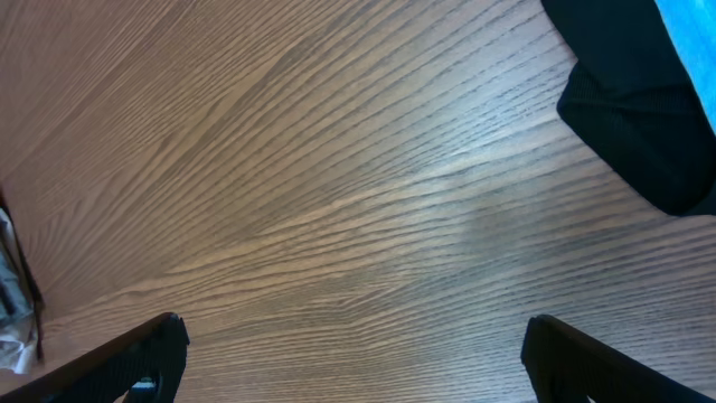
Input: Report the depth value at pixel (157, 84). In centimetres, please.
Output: 34.3 centimetres
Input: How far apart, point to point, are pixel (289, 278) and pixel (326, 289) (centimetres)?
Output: 3.6 centimetres
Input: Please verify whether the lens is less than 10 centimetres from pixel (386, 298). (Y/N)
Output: N
